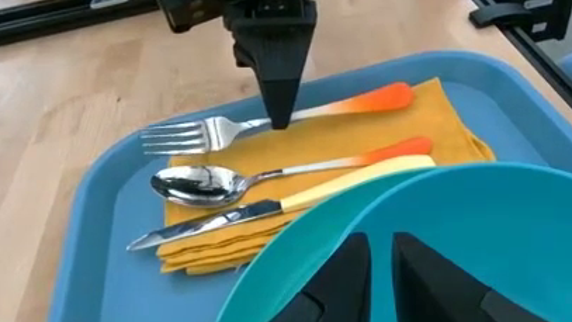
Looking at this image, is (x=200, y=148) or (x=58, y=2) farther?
(x=58, y=2)

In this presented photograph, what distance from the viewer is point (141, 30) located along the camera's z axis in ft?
1.880

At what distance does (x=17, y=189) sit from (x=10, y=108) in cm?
13.9

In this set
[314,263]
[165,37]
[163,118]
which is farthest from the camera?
[165,37]

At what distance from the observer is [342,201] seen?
0.877 feet

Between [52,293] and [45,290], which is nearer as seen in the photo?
[52,293]

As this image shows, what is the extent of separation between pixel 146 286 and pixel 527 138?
0.913 feet

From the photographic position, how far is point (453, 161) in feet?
0.995

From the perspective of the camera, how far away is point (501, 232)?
0.212 metres

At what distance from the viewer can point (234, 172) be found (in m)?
0.338

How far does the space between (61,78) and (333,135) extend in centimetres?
33.8

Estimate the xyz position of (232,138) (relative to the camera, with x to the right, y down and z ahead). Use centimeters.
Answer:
(-4.2, -1.8, 38.0)

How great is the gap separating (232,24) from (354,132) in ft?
0.394

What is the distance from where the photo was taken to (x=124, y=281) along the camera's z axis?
1.009ft

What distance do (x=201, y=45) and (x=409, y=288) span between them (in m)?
0.473

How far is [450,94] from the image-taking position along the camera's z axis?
37.2 cm

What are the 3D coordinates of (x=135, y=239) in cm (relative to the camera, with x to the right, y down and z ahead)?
(-10.5, 5.6, 33.1)

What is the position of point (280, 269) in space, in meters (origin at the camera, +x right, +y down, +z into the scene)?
(-0.003, 0.061, 0.259)

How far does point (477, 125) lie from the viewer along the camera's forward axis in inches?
13.25

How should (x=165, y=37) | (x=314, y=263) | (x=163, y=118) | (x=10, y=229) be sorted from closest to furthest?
1. (x=314, y=263)
2. (x=10, y=229)
3. (x=163, y=118)
4. (x=165, y=37)

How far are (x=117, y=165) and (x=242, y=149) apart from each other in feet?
0.336

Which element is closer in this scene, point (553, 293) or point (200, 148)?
point (553, 293)

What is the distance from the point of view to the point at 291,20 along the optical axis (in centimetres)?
31.7
